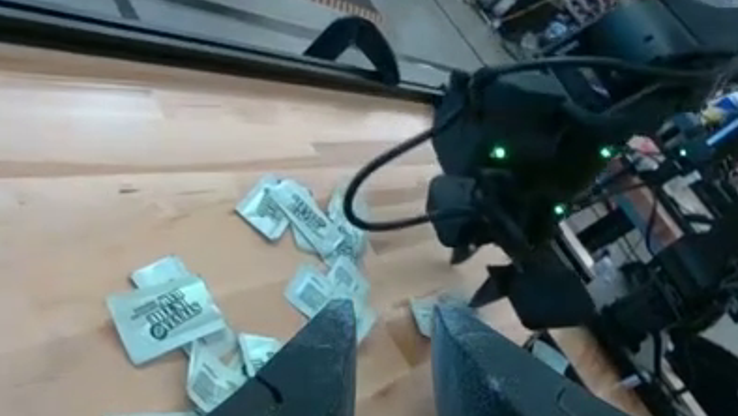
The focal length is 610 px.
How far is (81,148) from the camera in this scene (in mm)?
341

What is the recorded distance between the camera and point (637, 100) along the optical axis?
0.367 meters

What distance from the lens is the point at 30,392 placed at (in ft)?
0.786

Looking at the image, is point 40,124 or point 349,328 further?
point 40,124

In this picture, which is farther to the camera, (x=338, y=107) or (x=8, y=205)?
(x=338, y=107)

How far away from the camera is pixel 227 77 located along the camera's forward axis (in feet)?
1.642

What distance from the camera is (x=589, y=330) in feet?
2.340

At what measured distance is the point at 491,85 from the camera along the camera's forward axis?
372mm

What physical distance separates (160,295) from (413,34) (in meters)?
3.827

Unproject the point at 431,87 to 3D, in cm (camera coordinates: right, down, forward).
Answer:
(8.2, -15.8, 80.9)

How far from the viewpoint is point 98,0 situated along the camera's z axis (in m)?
1.987

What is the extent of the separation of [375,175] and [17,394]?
0.387 m

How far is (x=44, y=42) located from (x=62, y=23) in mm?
17

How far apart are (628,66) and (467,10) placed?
4.874 meters

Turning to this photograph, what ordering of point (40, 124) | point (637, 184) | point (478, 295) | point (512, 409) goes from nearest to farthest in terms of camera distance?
point (512, 409), point (40, 124), point (478, 295), point (637, 184)

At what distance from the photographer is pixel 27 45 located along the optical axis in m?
0.360

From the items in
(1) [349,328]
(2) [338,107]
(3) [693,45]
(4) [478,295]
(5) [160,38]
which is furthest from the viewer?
(2) [338,107]

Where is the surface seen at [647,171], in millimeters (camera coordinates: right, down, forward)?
(721, -94, 1603)

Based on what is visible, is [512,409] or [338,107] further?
[338,107]

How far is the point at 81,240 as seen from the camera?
30.3 cm

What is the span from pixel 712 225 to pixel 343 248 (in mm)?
410

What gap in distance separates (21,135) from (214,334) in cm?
14.8

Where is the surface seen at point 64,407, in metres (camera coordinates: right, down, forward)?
(-0.128, 0.084, 0.245)
